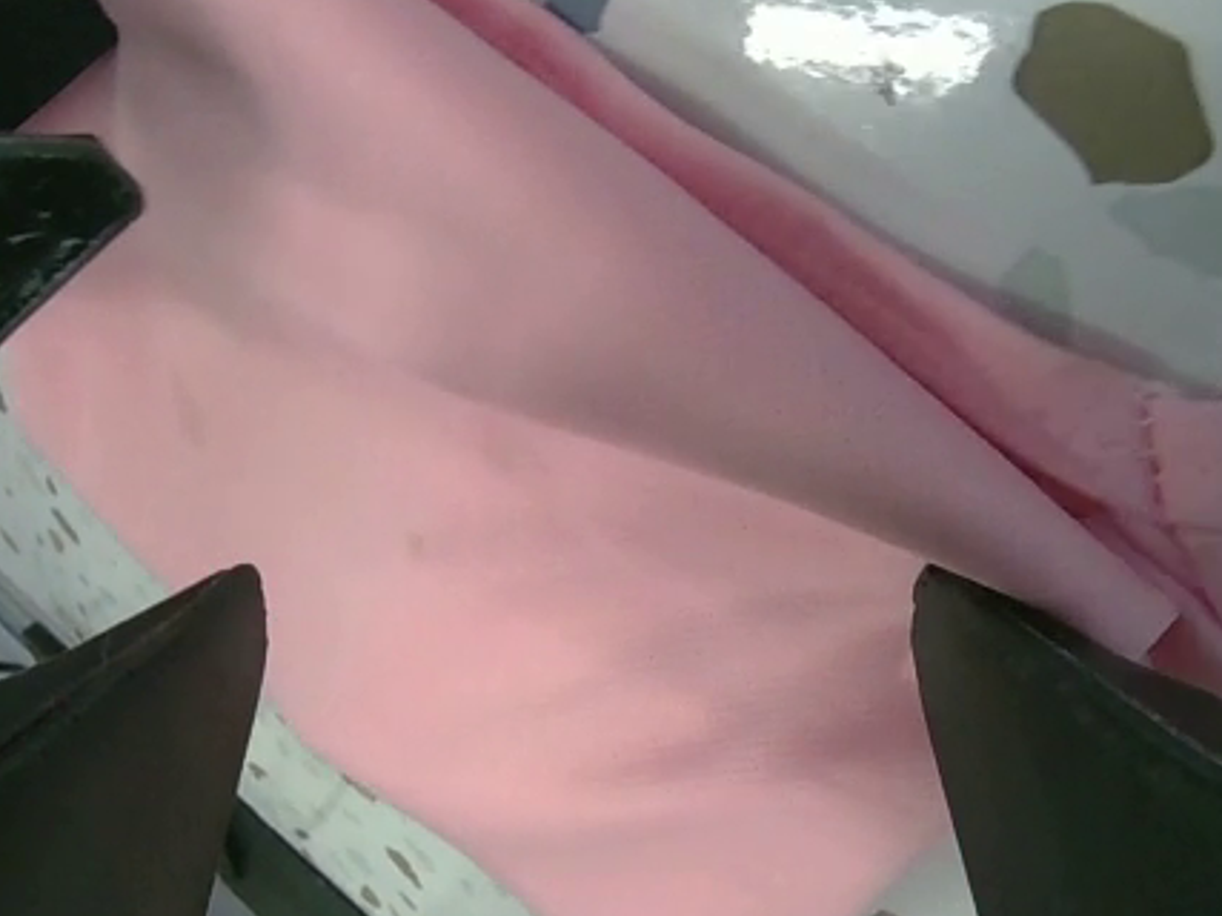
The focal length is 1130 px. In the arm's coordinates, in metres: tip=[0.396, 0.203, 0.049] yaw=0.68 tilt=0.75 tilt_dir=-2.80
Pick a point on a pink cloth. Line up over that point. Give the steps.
Pink cloth: pixel (341, 307)
Spot straight below the gripper: (716, 489)
Gap right in the picture ≈ -0.069 m
Gap up in the picture ≈ 0.011 m
Picture right, in the arm's axes = (cos(yaw), sin(yaw)) = (cos(0.68), sin(0.68)) = (0.778, 0.629)
Picture up, in the arm's axes = (-sin(yaw), cos(yaw)) = (-0.629, 0.778)
Move = gap right · picture right + gap up · picture up = -0.069 · (0.778, 0.629) + 0.011 · (-0.629, 0.778) = (-0.061, -0.035) m
New position = tip + move = (0.396, 0.203) + (-0.061, -0.035) = (0.335, 0.168) m
Distance to move = √((-0.061)² + (-0.035)²) = 0.070 m
Lined up before the move (within 0.02 m)? 0.070 ≥ 0.02, so no
